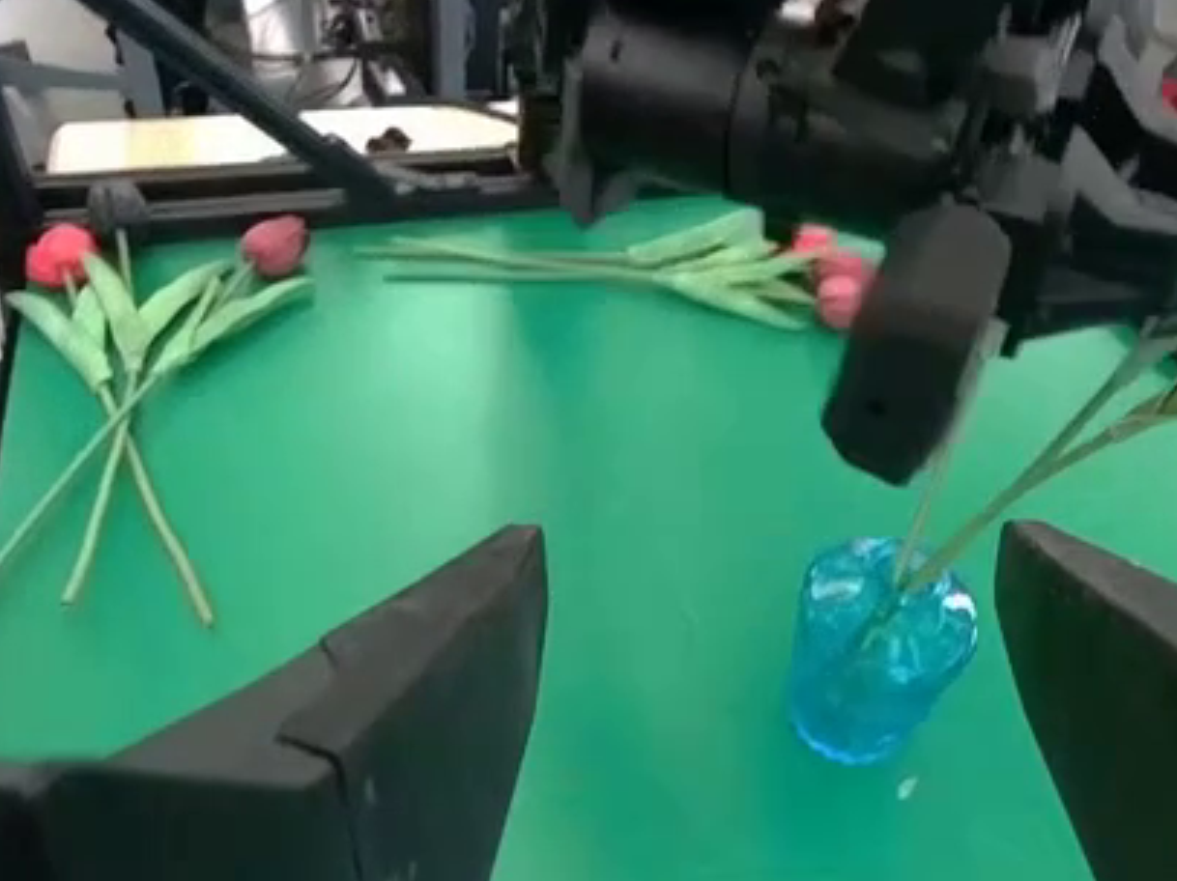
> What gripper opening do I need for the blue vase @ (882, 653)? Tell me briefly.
Roughly 6.4 cm.
